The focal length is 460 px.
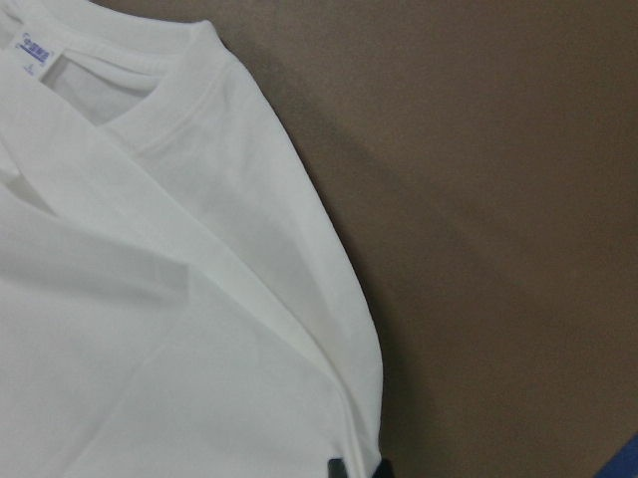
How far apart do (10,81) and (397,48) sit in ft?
0.656

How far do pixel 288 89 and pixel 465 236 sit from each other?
103mm

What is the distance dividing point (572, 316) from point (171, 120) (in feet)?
0.635

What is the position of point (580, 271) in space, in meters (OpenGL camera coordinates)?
(0.102, -0.013, -0.181)

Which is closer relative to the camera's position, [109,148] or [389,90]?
[389,90]

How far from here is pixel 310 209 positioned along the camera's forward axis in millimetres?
200

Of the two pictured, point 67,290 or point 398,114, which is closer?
point 398,114

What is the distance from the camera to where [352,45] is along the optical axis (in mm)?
207

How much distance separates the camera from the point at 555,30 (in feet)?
0.618

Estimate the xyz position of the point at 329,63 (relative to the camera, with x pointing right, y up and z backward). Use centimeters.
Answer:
(0.4, 7.9, -20.9)

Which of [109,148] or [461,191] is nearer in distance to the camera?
[461,191]

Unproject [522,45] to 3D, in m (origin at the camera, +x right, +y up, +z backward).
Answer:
(0.084, 0.080, -0.191)

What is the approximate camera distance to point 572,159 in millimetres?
184

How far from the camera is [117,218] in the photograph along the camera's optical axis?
0.219 m

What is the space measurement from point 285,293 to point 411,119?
92 millimetres

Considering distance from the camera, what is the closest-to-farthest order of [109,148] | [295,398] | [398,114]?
[295,398]
[398,114]
[109,148]

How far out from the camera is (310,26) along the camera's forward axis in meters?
0.212

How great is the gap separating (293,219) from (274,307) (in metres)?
0.038

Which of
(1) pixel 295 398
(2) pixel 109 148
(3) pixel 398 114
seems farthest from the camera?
(2) pixel 109 148

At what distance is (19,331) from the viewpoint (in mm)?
236

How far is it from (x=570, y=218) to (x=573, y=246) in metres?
0.011

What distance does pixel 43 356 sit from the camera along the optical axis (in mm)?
233

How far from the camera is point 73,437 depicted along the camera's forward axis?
0.227 m
